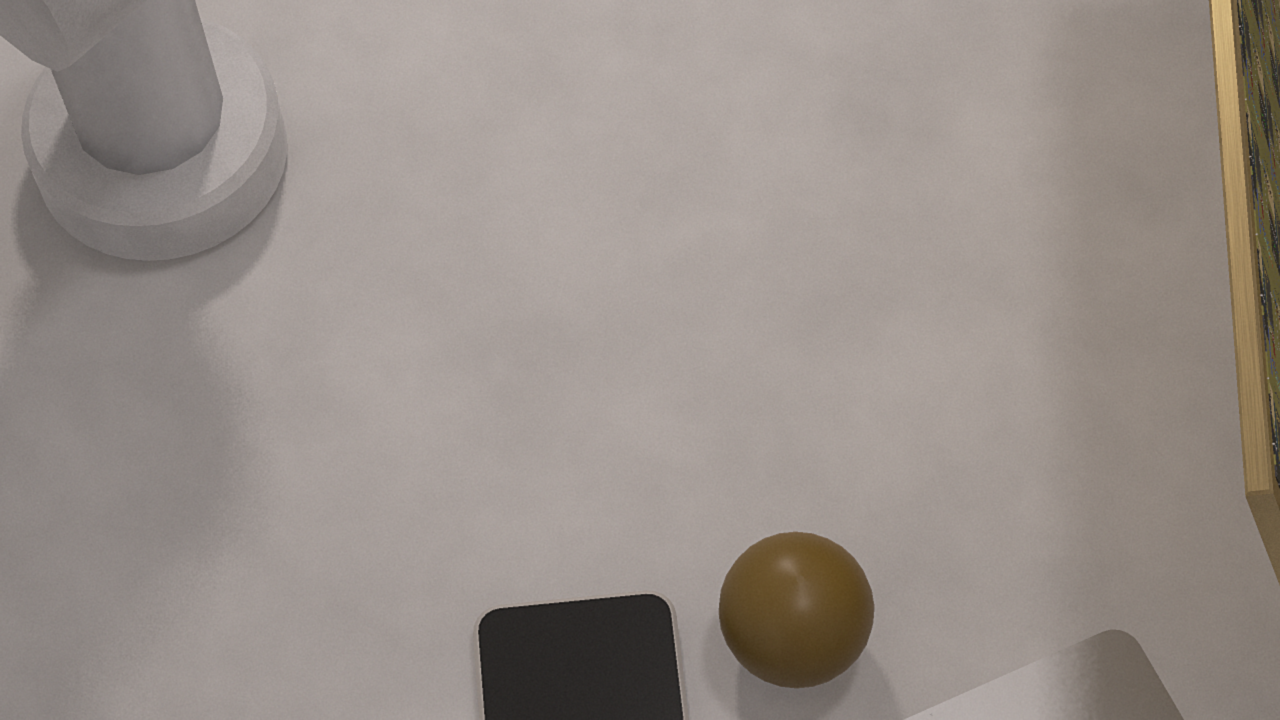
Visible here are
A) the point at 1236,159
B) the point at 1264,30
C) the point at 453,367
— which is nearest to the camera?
the point at 1236,159

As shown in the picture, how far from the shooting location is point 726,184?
975mm

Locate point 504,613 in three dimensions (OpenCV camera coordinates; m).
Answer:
(-0.051, 0.095, 0.876)

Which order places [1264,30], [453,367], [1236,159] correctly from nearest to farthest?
[1236,159]
[1264,30]
[453,367]

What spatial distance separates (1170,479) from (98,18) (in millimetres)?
438

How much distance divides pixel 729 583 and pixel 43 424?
0.933ft

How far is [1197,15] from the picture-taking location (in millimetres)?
1013

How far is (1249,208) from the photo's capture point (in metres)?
0.723

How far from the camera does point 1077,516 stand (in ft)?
2.960

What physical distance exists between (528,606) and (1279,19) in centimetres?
37.4

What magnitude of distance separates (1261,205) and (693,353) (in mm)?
261

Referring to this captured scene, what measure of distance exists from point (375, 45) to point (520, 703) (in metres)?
0.309

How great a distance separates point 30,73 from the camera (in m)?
1.003

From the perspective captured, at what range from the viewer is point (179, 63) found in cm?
89.3

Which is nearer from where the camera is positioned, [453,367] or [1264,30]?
[1264,30]

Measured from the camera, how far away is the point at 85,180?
0.936 m

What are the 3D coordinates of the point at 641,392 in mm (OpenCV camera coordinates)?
(1, 13, 929)

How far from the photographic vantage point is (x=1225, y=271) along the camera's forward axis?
0.953 metres

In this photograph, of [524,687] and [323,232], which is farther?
[323,232]

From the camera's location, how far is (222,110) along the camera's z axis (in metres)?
0.952

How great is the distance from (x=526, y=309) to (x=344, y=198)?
0.306 feet

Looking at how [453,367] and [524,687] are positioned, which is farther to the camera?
[453,367]

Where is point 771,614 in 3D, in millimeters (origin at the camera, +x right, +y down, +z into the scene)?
(47, 90, 828)
